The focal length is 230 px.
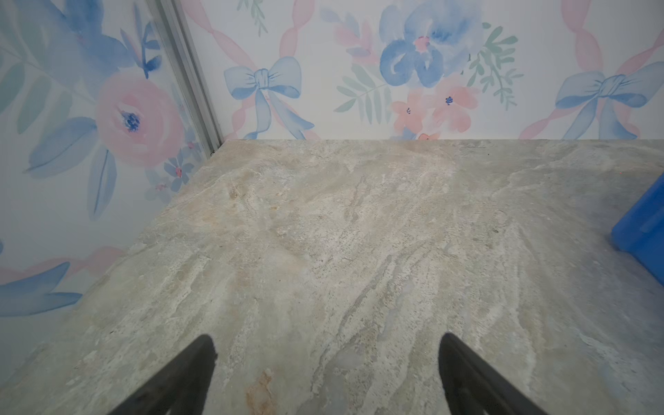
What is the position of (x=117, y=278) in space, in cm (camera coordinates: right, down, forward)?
(-21.7, 6.5, 23.9)

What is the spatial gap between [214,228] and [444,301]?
0.26 meters

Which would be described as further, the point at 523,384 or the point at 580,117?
the point at 580,117

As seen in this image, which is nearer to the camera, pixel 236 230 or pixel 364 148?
pixel 236 230

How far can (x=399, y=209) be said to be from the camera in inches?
11.57

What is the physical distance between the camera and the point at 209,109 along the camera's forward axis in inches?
17.63

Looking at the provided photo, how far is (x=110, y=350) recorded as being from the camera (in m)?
0.19

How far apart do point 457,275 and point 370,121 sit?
1.017 feet

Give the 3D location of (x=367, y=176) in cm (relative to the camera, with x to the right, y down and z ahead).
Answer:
(5.9, -4.8, 35.1)

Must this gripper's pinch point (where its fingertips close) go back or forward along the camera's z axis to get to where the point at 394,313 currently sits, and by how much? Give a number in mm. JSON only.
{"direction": "forward", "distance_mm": 104}

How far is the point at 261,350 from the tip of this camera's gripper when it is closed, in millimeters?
114

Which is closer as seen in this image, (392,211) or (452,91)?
(392,211)

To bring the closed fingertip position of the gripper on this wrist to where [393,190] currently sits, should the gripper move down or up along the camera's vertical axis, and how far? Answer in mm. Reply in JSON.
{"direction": "up", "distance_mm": 77}

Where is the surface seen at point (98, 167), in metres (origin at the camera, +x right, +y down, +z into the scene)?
(-0.284, -0.050, 0.287)

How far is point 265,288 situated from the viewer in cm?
22.2

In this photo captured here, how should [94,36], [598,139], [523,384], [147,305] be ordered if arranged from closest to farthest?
[523,384] < [147,305] < [94,36] < [598,139]

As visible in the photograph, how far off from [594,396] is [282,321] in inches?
8.62

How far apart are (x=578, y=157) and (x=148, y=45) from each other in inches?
26.46

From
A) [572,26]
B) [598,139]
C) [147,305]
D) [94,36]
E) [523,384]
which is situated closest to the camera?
[523,384]

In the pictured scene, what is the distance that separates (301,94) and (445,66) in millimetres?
247

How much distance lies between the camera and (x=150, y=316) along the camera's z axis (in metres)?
0.21

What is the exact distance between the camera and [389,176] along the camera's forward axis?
0.35 metres

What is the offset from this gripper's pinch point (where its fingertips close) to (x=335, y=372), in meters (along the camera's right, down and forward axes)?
(0.007, 0.059, 0.074)

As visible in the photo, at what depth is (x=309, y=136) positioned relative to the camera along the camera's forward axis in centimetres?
47.2

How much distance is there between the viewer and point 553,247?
23.8cm

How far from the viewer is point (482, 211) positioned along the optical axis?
0.927 ft

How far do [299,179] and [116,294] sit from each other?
0.787 ft
